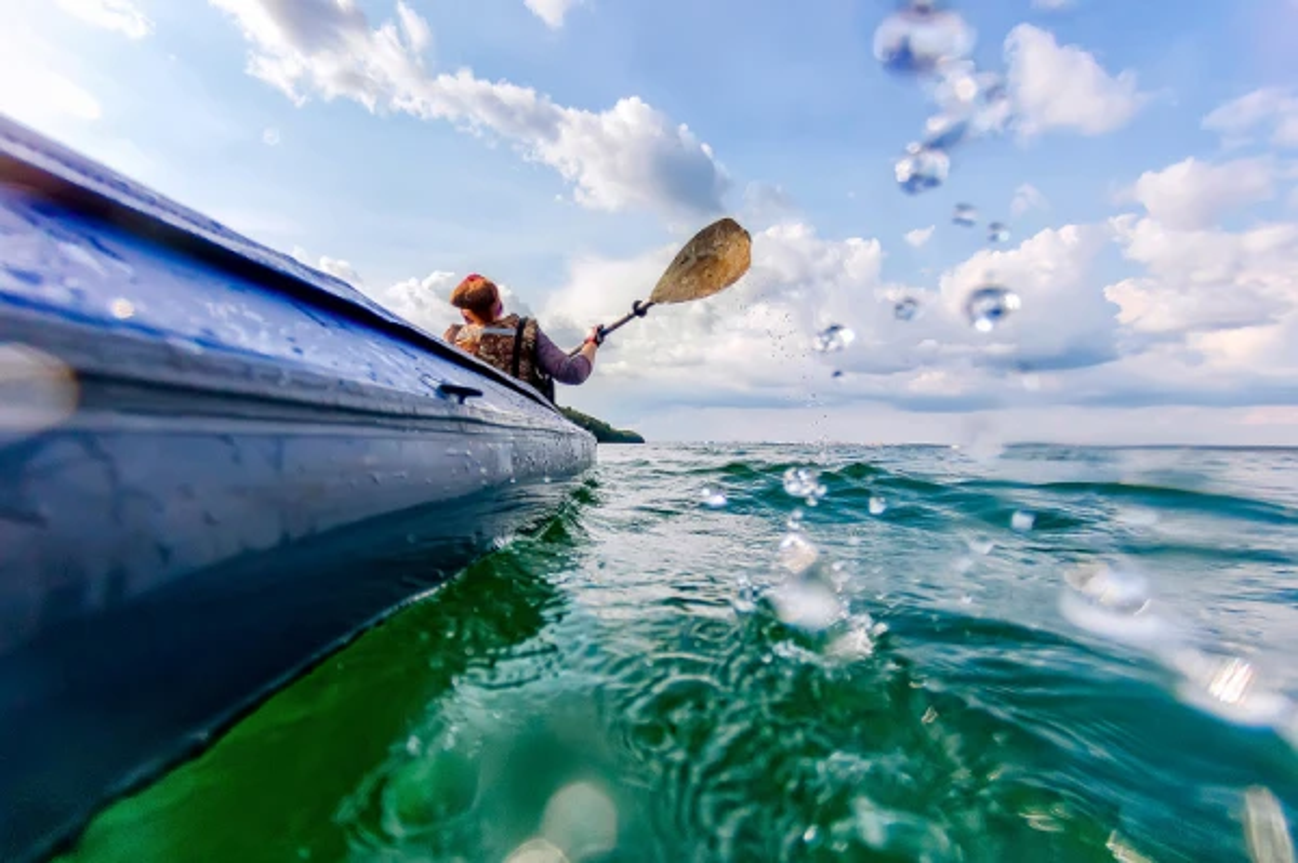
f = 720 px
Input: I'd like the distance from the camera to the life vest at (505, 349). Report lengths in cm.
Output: 303 cm
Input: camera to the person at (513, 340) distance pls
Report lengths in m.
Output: 3.01 m
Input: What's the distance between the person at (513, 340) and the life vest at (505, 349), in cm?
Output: 5 cm
